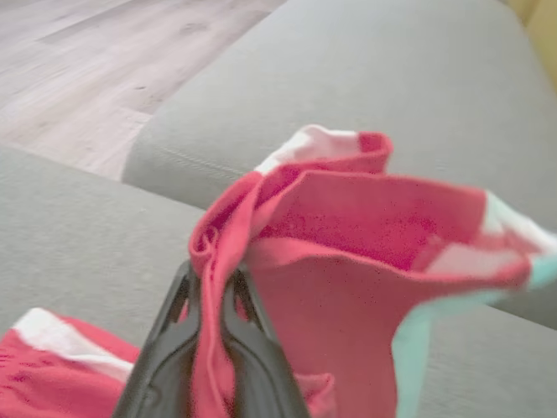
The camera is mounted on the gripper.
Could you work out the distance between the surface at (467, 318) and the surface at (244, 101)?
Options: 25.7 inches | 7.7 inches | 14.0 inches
14.0 inches
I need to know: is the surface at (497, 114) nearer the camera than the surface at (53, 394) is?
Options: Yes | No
No
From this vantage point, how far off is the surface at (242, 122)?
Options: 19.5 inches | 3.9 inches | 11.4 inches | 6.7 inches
19.5 inches
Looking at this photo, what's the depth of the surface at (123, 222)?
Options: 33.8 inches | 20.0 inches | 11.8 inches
11.8 inches
